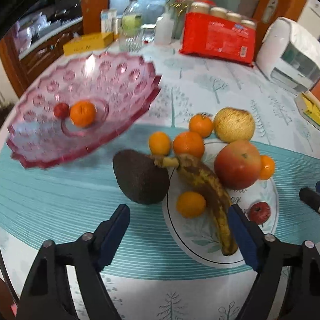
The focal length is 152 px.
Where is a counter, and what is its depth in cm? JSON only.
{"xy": [54, 197], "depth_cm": 16.6}
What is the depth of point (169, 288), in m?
0.146
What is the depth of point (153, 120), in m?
0.249
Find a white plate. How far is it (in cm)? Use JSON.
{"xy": [202, 256], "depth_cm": 17.2}
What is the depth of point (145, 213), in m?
0.185
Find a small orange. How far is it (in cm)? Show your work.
Position in the image: (190, 204)
Edges: (176, 203), (206, 206)
Span in the image = √((206 - 176)² + (206 - 203)²) = 30 px
Physical span ≈ 3.7 cm
Distance from the camera = focal length × physical span / span in the image = 152 × 3.7 / 30 = 18.7 cm
